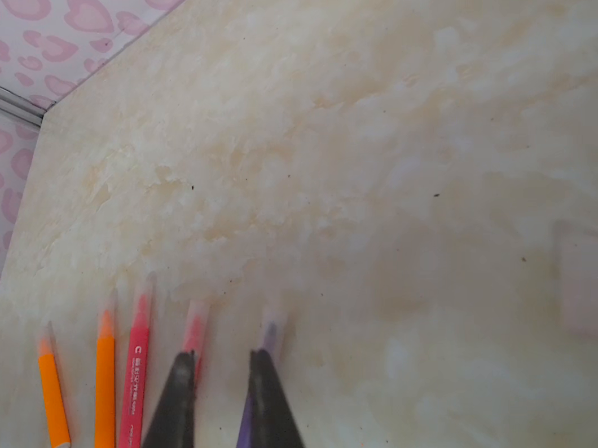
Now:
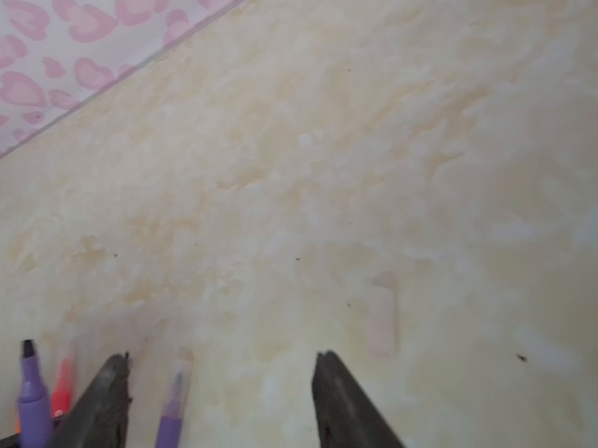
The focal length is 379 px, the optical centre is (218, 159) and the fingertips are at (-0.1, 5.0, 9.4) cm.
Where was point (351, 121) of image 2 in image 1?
[526, 2]
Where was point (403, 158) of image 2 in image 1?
out of view
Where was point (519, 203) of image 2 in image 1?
out of view
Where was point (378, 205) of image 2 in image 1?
[577, 119]
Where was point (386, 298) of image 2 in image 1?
[593, 252]
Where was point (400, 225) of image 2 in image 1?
out of view
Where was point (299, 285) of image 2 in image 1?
[439, 229]
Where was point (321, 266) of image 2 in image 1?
[475, 205]
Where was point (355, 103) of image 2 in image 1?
out of view
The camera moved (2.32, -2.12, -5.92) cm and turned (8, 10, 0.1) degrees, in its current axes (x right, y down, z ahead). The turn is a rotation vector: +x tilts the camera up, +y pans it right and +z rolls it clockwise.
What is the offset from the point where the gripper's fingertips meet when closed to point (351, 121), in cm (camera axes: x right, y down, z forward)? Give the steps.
Same point in image 1: (526, 2)
Lens distortion: small
With the camera's turn undone = (526, 2) rotated by (-8, -10, -0.1) degrees = (419, 74)
Shift in x = 419 − 351 = 68 px
Pixels from centre = 419 − 218 = 201 px
Depth = (focal length × move right − pixels from centre × move ahead) / shift = (379 × 2.32 − 201 × (-5.92)) / 68 = (879.28 − (-1189.92)) / 68 = 2069.2 / 68 = 30.4 cm
Right of the camera ≈ 10.7 cm
Down from the camera ≈ -2.9 cm
From the fingertips = (right, down, depth) − fingertips = (10.7, -2.9, 30.4) − (-0.1, 5.0, 9.4) = (10.8, -7.9, 21.0) cm
Between the fingers? no
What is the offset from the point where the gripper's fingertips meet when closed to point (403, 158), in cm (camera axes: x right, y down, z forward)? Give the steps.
Same point in image 1: out of view, so can't triangulate
Estimated depth ≈ 26.7 cm
Right of the camera = (x − centre x) × depth / focal length = (403 − 218) × 26.7 / 379 = 13.0 cm
Down from the camera = (y − centre y) × depth / focal length = (158 − 159) × 26.7 / 379 = -0.1 cm
From the fingertips = (right, down, depth) − fingertips = (13.0, -0.1, 26.7) − (-0.1, 5.0, 9.4) = (13.1, -5.1, 17.3) cm
Between the fingers? no
